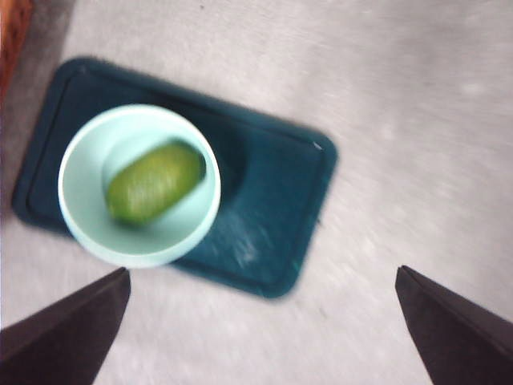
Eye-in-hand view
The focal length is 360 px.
1. Would panning the wrist camera slightly right bring the avocado nearer the image centre?
No
2. Would someone who claims the bowl near (79, 229) lies left of the image centre be mistaken?
No
